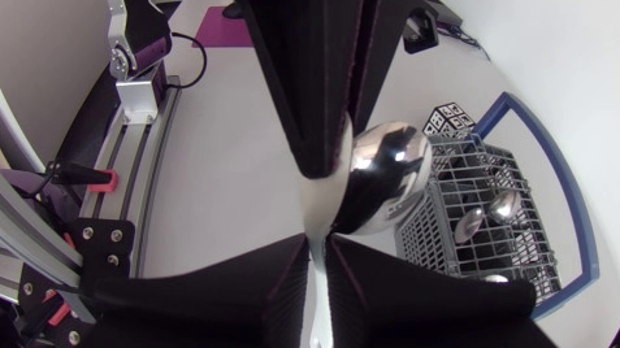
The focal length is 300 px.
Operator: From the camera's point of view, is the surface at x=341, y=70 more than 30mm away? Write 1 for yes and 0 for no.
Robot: 1
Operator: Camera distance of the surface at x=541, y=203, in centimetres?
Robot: 44.8cm
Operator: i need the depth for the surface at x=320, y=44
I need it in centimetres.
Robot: 7.0cm
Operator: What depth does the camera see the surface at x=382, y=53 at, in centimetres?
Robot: 8.9cm
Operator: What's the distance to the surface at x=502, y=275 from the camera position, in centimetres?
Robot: 21.9cm
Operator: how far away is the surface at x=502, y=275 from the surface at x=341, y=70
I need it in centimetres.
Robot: 25.3cm
